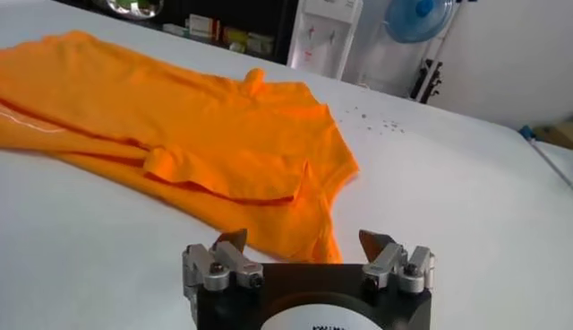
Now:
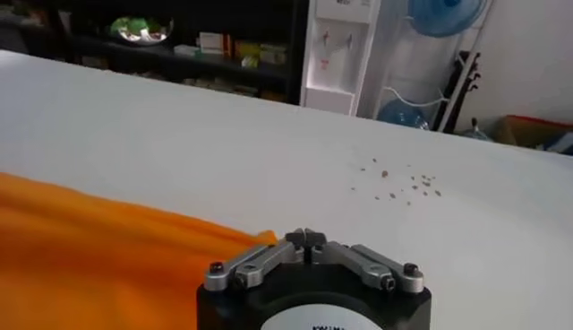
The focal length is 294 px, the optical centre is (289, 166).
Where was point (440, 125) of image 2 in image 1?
hidden
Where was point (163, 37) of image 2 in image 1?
[152, 14]
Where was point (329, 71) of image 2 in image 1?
[312, 62]
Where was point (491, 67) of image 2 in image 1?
[450, 77]
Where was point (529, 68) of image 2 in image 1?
[481, 81]
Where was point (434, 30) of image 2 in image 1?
[406, 35]
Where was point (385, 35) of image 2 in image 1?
[363, 38]
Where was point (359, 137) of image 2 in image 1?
[344, 93]
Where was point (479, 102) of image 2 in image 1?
[439, 107]
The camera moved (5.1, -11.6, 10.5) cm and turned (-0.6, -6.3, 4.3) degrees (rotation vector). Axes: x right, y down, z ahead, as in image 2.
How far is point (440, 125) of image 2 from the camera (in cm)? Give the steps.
Match in image 1: hidden, so can't triangulate
Depth by eye ≈ 150.2 cm
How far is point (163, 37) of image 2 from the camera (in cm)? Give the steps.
Match in image 1: (152, 14)
Lens distortion: small
Without the rotation = (152, 14) rotated by (0.6, 6.3, -4.3) degrees = (178, 26)
Shift in x = 178 - 163 = 15 px
Pixels from centre = 178 - 289 = -111 px
Depth = (focal length · move right - pixels from centre · move ahead) / shift = (294 · 5.1 - (-111) · 10.5) / 15 = (1499.4 - (-1165.5)) / 15 = 2664.9 / 15 = 177.7 cm
